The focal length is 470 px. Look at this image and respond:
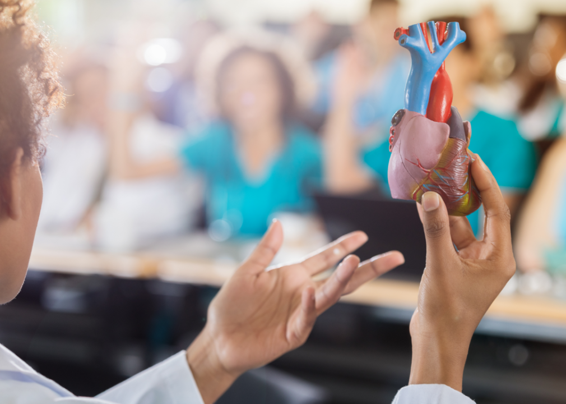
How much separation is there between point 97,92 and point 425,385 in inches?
95.5

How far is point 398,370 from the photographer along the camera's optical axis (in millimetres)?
1797

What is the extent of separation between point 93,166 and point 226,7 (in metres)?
1.83

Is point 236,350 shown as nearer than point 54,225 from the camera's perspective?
Yes

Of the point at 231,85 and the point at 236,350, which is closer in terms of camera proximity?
the point at 236,350

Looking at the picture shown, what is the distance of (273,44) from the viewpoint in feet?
7.29

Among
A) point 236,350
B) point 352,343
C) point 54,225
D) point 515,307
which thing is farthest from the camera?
point 54,225

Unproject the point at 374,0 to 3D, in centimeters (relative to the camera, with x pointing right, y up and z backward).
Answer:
(47, 105, -246)

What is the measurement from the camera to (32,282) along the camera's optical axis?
6.91 feet

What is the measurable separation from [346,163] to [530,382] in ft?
3.74

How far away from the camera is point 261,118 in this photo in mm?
2262

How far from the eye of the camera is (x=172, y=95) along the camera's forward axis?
8.90ft

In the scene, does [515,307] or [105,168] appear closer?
[515,307]

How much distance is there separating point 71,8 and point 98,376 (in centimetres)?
291

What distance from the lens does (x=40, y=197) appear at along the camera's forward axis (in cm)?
53

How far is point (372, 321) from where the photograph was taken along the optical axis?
6.11ft

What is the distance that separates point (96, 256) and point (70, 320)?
550 mm

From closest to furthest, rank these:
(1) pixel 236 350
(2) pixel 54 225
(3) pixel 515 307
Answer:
(1) pixel 236 350 < (3) pixel 515 307 < (2) pixel 54 225

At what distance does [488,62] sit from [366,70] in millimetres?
634

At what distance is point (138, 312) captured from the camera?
211 centimetres

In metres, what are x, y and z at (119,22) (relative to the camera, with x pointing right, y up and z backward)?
(-1.29, 1.41, -3.73)

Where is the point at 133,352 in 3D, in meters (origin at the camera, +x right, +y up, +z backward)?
(-0.67, -0.67, -2.11)

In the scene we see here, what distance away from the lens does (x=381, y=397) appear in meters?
1.87
